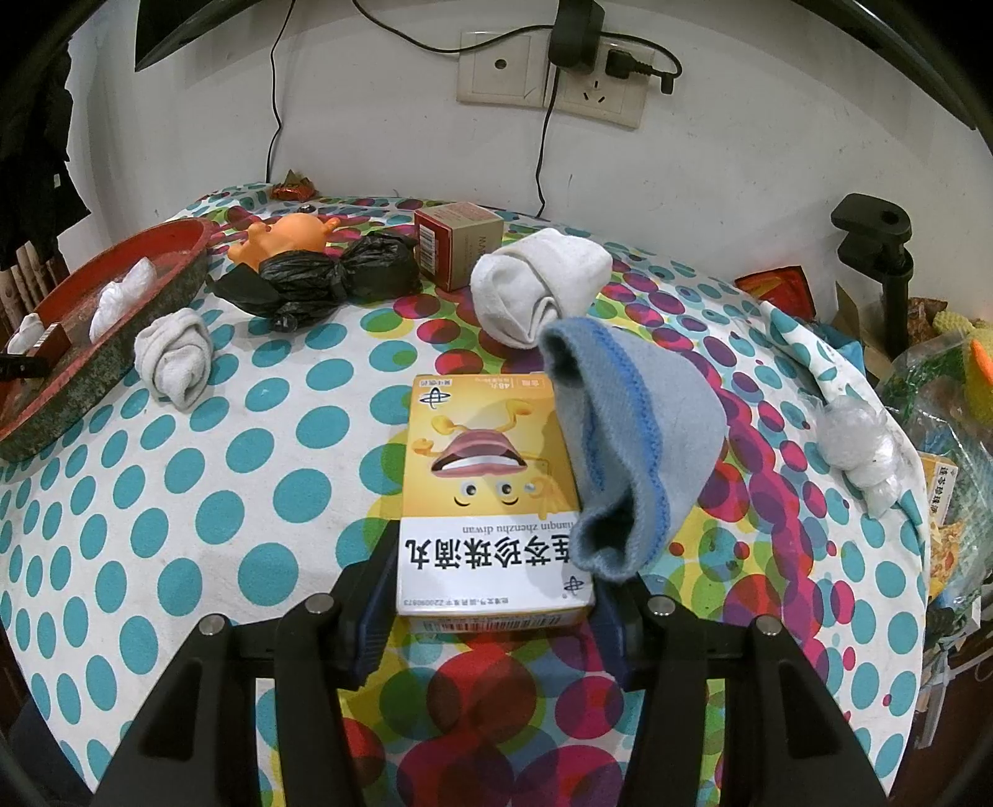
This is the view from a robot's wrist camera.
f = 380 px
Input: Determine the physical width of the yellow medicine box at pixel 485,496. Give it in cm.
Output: Best guess: 4.9 cm.
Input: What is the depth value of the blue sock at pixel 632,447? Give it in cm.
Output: Somewhere near 7.3 cm.
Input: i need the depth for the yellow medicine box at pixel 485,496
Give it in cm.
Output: That's 10.5 cm.
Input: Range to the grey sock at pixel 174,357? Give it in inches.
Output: Depth: 5.6 in.
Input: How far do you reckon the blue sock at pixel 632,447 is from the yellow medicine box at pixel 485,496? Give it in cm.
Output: My estimate is 4.7 cm.
